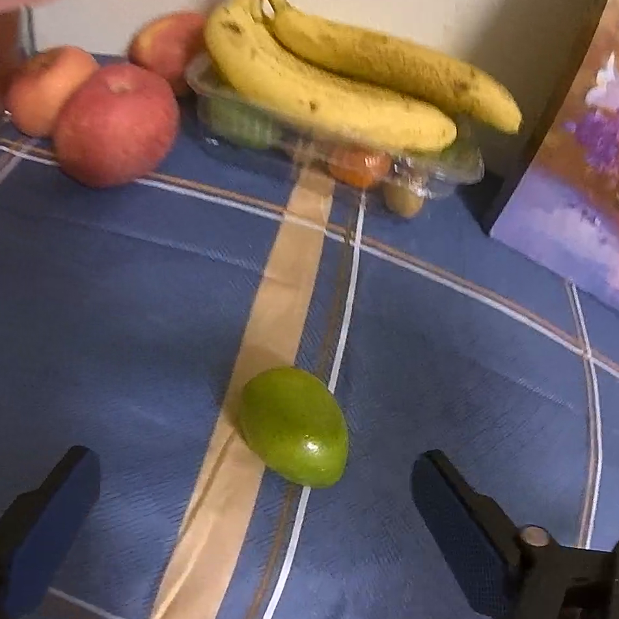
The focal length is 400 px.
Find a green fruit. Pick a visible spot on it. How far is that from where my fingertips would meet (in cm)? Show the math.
Where the fingertips would meet: at (250, 437), depth ≈ 13.1 cm
Green fruit: at (291, 422), depth ≈ 14.4 cm
Forward = object depth - fingertip depth = 14.4 - 13.1 = 1.3 cm
Right of the fingertips ≈ 1.5 cm
Down from the fingertips ≈ -0.2 cm
Distance = sqrt(forward^2 + right^2 + down^2) = sqrt(1.3^2 + 1.5^2 + (-0.2)^2) = 2.0 cm
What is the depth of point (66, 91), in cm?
19.8
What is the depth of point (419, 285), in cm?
21.9
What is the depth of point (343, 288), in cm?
20.9
